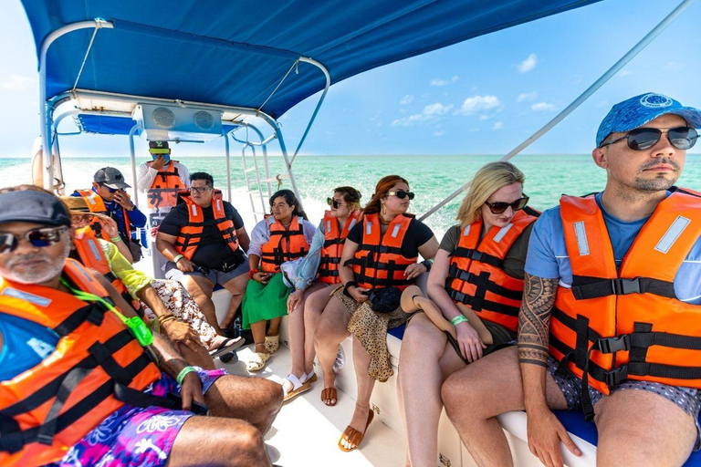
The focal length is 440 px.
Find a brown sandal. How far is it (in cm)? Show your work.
Position in the image: (354, 435)
Opposite edges: (340, 450), (374, 412)
Size in the image = √((374 − 340)² + (450 − 412)²) = 51 px
True size ≈ 18.7 cm
Depth = focal length × true size / size in the image = 440 × 18.7 / 51 = 161.3 cm
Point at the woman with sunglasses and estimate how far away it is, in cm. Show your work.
Position in the image: (373, 295)
Opposite edges: (340, 449), (401, 178)
Size in the image = √((401 − 340)² + (449 − 178)²) = 278 px
True size ≈ 120.6 cm
Depth = focal length × true size / size in the image = 440 × 120.6 / 278 = 190.9 cm
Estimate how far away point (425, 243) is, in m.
1.950
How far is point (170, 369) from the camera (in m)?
1.331
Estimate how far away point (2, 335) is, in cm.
105.9
